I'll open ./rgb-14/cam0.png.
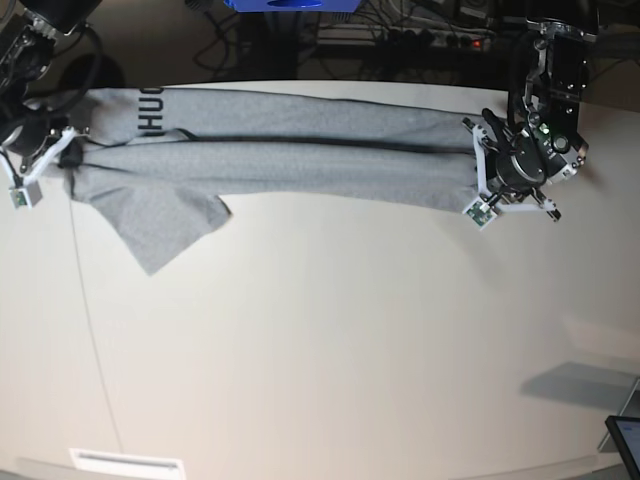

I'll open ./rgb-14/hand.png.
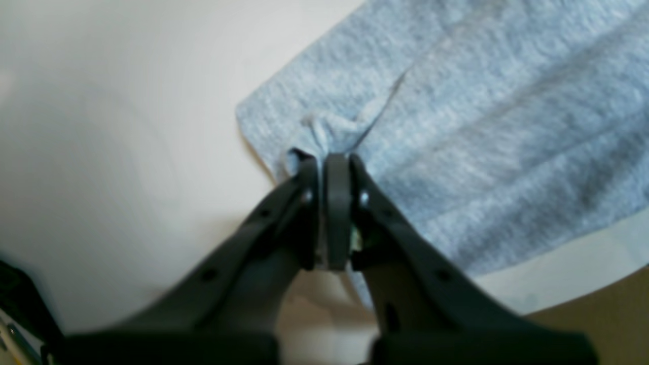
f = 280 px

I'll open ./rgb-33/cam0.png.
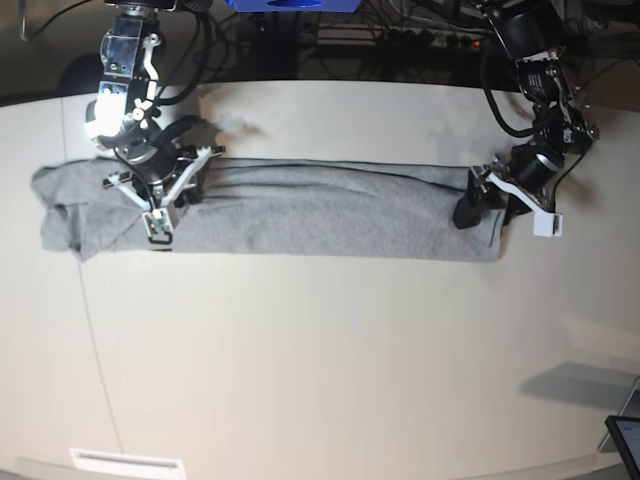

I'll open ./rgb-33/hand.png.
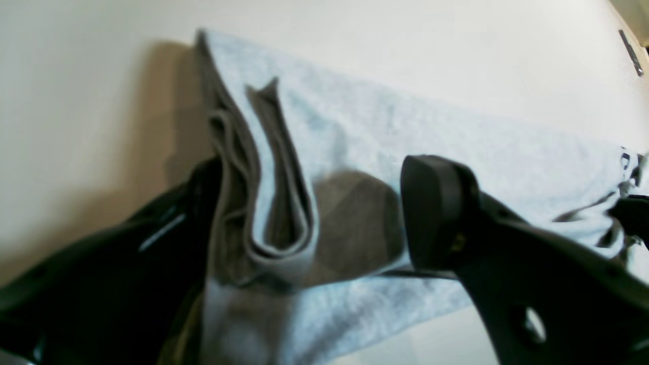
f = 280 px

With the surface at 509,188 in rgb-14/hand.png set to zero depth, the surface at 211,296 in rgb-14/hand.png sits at -7.5cm.
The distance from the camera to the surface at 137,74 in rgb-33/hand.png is 11.2cm.
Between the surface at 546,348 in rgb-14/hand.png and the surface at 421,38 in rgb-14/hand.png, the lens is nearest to the surface at 546,348 in rgb-14/hand.png.
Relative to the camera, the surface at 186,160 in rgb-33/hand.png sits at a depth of 11.3cm.
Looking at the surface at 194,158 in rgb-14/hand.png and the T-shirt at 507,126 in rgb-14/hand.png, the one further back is the surface at 194,158 in rgb-14/hand.png.
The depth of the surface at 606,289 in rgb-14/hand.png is 13.4cm.
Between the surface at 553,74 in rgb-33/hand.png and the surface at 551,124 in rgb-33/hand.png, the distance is 6.5cm.
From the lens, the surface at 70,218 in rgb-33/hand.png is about 9.4cm away.
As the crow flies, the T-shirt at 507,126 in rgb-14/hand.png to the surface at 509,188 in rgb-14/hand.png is 3.0cm.
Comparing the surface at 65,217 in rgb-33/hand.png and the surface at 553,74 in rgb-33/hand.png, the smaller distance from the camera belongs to the surface at 65,217 in rgb-33/hand.png.
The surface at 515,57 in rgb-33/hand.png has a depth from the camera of 25.4cm.
